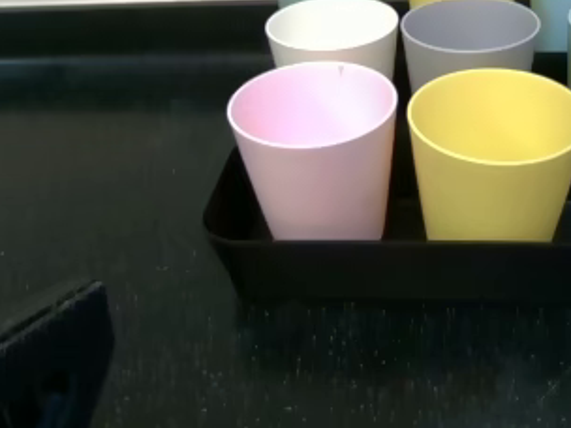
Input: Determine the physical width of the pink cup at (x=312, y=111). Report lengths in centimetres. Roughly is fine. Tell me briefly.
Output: The width of the pink cup at (x=312, y=111) is 7 centimetres.
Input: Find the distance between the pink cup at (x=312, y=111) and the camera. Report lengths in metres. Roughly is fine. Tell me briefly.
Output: In this image, the depth of the pink cup at (x=312, y=111) is roughly 0.31 metres.
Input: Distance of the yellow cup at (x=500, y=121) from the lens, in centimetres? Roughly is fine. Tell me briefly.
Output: From the viewpoint of this photo, the yellow cup at (x=500, y=121) is 30 centimetres away.
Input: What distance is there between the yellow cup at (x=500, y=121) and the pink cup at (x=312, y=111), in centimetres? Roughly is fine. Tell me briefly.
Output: Straight-line distance, the yellow cup at (x=500, y=121) to the pink cup at (x=312, y=111): 9 centimetres.
